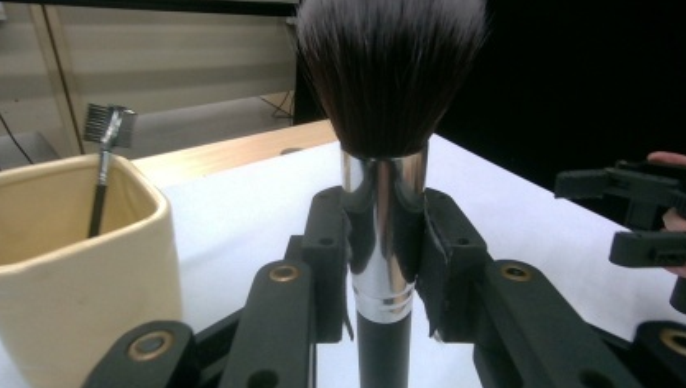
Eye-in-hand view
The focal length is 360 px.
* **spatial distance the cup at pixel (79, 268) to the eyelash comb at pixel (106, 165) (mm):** 76
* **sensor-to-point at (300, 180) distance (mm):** 436
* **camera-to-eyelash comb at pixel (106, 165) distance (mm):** 213
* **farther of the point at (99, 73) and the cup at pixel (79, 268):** point at (99, 73)
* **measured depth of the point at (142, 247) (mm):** 181
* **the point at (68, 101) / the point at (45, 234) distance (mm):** 1276
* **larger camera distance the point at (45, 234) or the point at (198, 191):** point at (198, 191)
